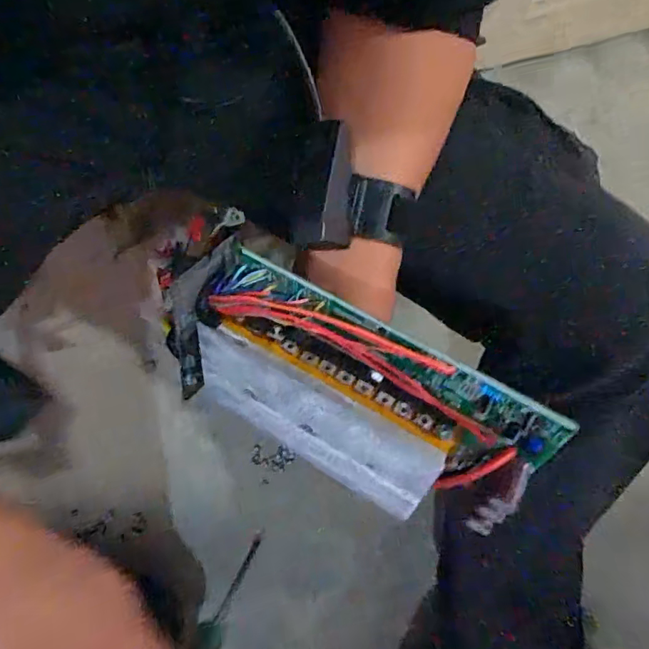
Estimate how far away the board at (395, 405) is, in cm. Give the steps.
Endpoints: (158, 275), (531, 476)
Actual size: about 24.3 cm
Size in pixels = sqrt((531 - 158)^2 + (476 - 275)^2) = 424 px
Focal length: about 520 px
Depth = focal length * actual size / size in pixels = 520 * 24.3 / 424 = 29.8 cm
